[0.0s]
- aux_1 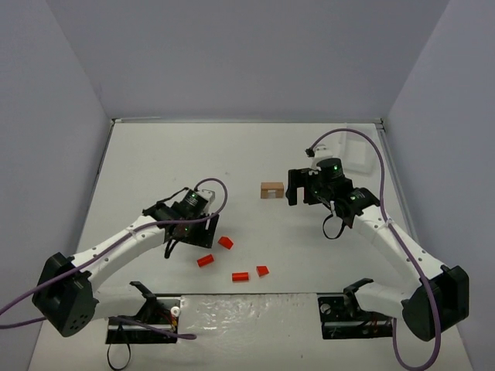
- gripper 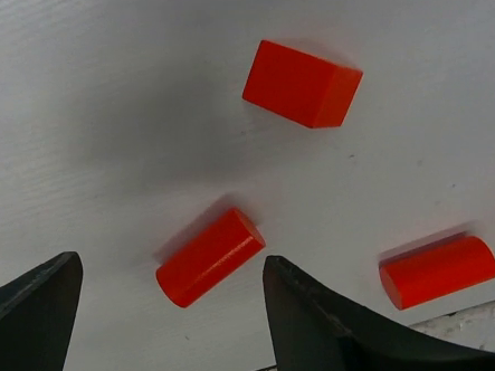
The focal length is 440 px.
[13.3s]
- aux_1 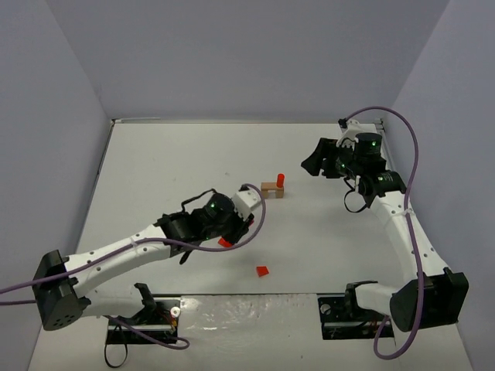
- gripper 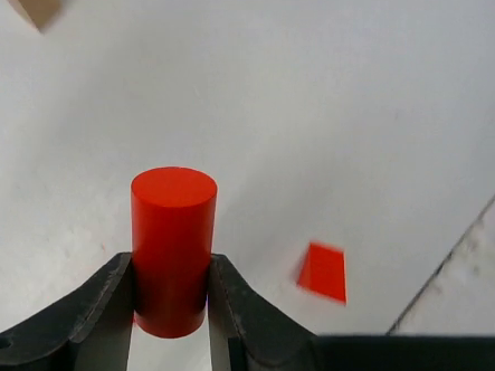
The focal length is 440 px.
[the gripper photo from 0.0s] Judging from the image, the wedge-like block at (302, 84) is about forty-six millimetres long.
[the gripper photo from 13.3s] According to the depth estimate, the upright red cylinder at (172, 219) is one hundred thirteen millimetres from the camera.
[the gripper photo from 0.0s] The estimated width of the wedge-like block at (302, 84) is twenty-five millimetres.
